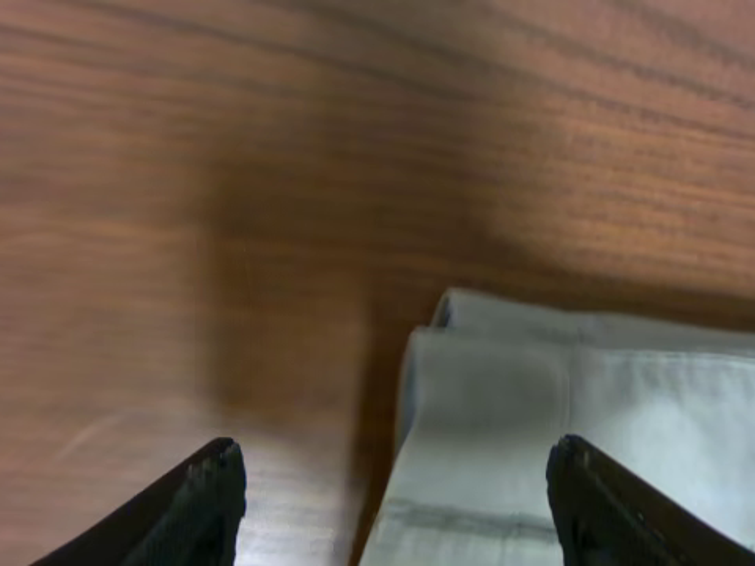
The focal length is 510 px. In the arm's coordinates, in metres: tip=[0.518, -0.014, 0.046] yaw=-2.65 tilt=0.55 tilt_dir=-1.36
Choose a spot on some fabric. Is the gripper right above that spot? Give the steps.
Fabric: pixel (746, 418)
Where the gripper would land: (364, 412)
Error right in the image ≈ 0.110 m
Error up in the image ≈ -0.001 m
Image right, in the arm's axes = (cos(yaw), sin(yaw)) = (cos(-2.65), sin(-2.65)) = (-0.882, -0.472)
Image up, in the arm's axes = (-sin(yaw), cos(yaw)) = (0.472, -0.882)
Move = error right × image right + error up × image up = 0.110 × (-0.882, -0.472) + (-0.001) × (0.472, -0.882) = (-0.097, -0.051) m
Goal = tip + move = (0.518, -0.014) + (-0.097, -0.051) = (0.421, -0.065) m
Length of the move = √((-0.097)² + (-0.051)²) = 0.110 m
Lined up (within 0.02 m)? 0.110 ≥ 0.02, so no
